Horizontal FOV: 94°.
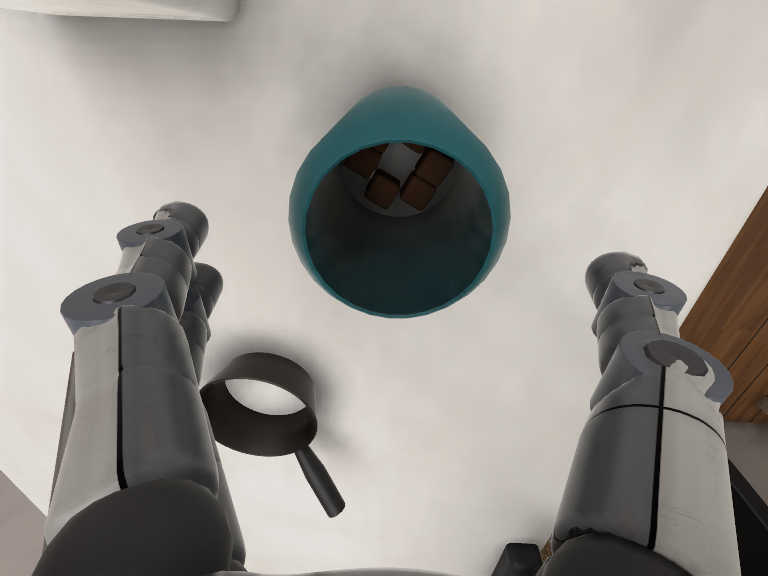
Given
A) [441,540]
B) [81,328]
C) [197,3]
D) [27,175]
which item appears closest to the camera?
[81,328]

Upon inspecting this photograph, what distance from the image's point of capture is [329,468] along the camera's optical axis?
1.512 ft

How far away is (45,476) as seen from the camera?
1.636ft

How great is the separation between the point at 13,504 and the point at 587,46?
1873 mm

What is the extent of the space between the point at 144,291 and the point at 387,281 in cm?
13.1

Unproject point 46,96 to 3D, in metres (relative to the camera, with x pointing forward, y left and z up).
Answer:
(0.235, 0.223, 0.126)

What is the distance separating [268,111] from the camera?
0.771 ft

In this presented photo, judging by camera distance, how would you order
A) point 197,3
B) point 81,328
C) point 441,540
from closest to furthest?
point 81,328 → point 197,3 → point 441,540

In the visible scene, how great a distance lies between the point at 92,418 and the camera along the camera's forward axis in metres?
0.049

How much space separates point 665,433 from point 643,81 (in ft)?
0.808

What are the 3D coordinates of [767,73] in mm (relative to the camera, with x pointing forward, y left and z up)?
(214, -230, 129)

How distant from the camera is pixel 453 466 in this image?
0.448 m

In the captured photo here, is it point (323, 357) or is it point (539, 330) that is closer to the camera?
point (539, 330)

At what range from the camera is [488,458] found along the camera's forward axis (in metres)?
0.436

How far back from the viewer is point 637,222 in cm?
26.7

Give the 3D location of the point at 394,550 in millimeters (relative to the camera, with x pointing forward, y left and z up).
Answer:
(584, -17, -430)

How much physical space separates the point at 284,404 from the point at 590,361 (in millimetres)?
319

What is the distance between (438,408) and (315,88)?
0.322 m

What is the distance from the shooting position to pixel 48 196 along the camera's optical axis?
0.896 feet

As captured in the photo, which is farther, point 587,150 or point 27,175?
point 27,175

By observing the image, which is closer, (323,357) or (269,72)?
(269,72)

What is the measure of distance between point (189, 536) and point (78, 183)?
0.326m

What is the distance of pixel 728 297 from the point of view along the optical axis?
3.983 feet
